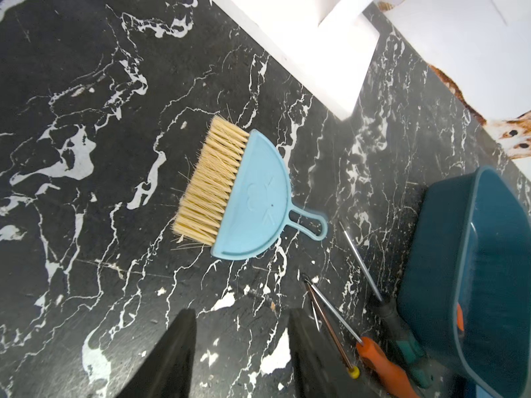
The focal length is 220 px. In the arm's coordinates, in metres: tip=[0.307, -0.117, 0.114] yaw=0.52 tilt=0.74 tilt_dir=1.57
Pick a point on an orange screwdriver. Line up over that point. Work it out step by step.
Orange screwdriver: at (394, 379)
Going straight down, the gripper lands at: (193, 276)
Gap right in the picture: about 0.211 m
Gap up in the picture: about -0.109 m
Picture right, in the arm's axes = (cos(yaw), sin(yaw)) = (cos(0.52), sin(0.52)) = (0.868, 0.497)
Picture up, in the arm's axes = (-sin(yaw), cos(yaw)) = (-0.497, 0.868)
Move = gap right * picture right + gap up * picture up = 0.211 * (0.868, 0.497) + (-0.109) * (-0.497, 0.868) = (0.237, 0.010) m
New position = tip + move = (0.307, -0.117) + (0.237, 0.010) = (0.544, -0.107) m
Distance to move = sqrt(0.237^2 + 0.010^2) = 0.237 m
Already lined up (within 0.02 m)? 0.237 >= 0.02, so no
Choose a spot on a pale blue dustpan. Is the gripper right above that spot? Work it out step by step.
Pale blue dustpan: at (259, 208)
Going straight down, the gripper lands at: (193, 276)
Gap right in the picture: about 0.061 m
Gap up in the picture: about 0.058 m
Picture right, in the arm's axes = (cos(yaw), sin(yaw)) = (cos(0.52), sin(0.52)) = (0.868, 0.497)
Picture up, in the arm's axes = (-sin(yaw), cos(yaw)) = (-0.497, 0.868)
Move = gap right * picture right + gap up * picture up = 0.061 * (0.868, 0.497) + 0.058 * (-0.497, 0.868) = (0.024, 0.081) m
New position = tip + move = (0.307, -0.117) + (0.024, 0.081) = (0.331, -0.036) m
Distance to move = sqrt(0.024^2 + 0.081^2) = 0.084 m
Lined up (within 0.02 m)? 0.084 >= 0.02, so no
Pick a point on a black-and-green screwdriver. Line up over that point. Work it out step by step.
Black-and-green screwdriver: at (383, 305)
Going straight down, the gripper lands at: (193, 276)
Gap right in the picture: about 0.205 m
Gap up in the picture: about -0.040 m
Picture right, in the arm's axes = (cos(yaw), sin(yaw)) = (cos(0.52), sin(0.52)) = (0.868, 0.497)
Picture up, in the arm's axes = (-sin(yaw), cos(yaw)) = (-0.497, 0.868)
Move = gap right * picture right + gap up * picture up = 0.205 * (0.868, 0.497) + (-0.040) * (-0.497, 0.868) = (0.198, 0.067) m
New position = tip + move = (0.307, -0.117) + (0.198, 0.067) = (0.505, -0.050) m
Distance to move = sqrt(0.198^2 + 0.067^2) = 0.209 m
Already lined up (within 0.02 m)? 0.209 >= 0.02, so no
